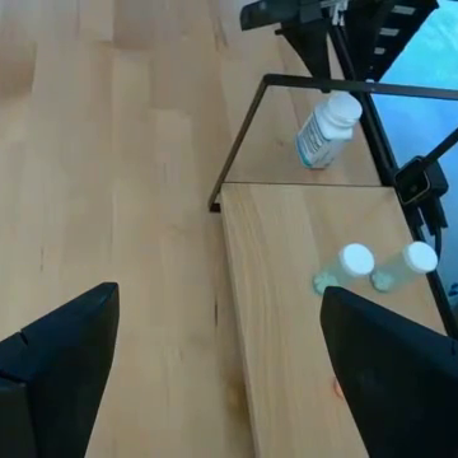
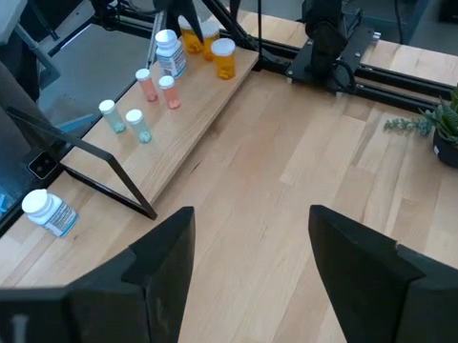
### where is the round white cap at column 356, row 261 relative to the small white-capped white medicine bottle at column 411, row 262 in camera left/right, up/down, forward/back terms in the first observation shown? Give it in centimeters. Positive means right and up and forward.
-5.1, 0.2, -1.3

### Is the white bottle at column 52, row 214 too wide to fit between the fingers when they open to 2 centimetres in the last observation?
Yes.

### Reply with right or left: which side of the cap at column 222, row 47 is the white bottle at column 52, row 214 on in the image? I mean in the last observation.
left

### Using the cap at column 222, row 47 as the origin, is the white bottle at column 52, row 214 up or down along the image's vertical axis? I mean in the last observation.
down

